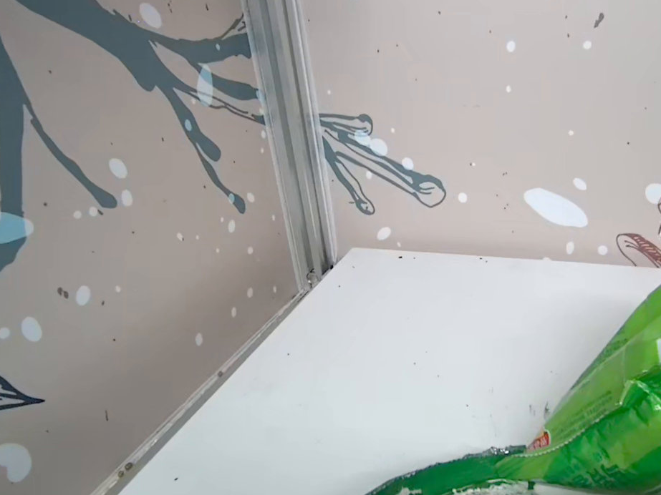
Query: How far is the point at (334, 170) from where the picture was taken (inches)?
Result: 22 inches
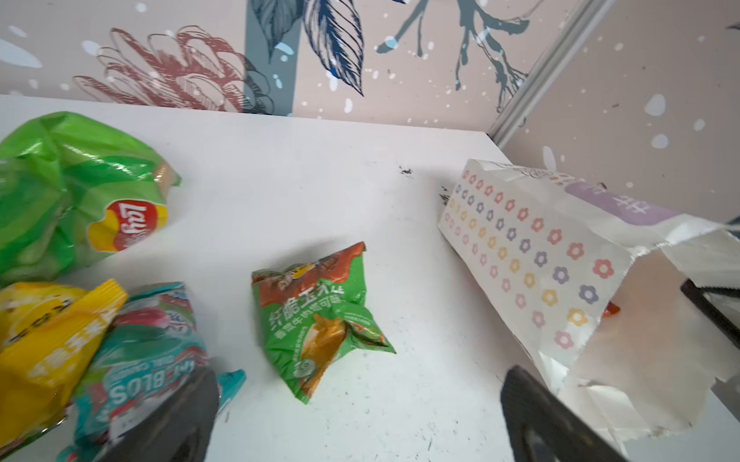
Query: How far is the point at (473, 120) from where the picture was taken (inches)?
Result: 30 inches
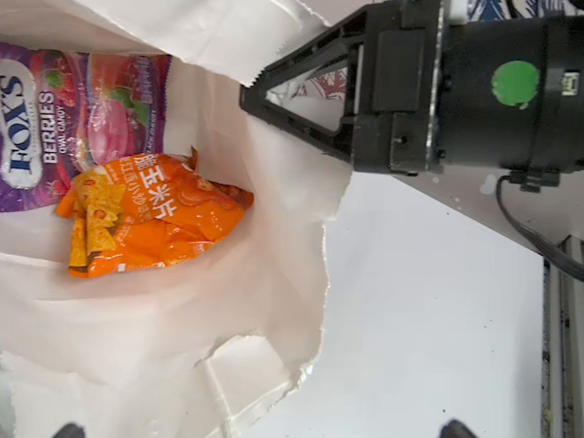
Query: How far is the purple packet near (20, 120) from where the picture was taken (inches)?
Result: 11 inches
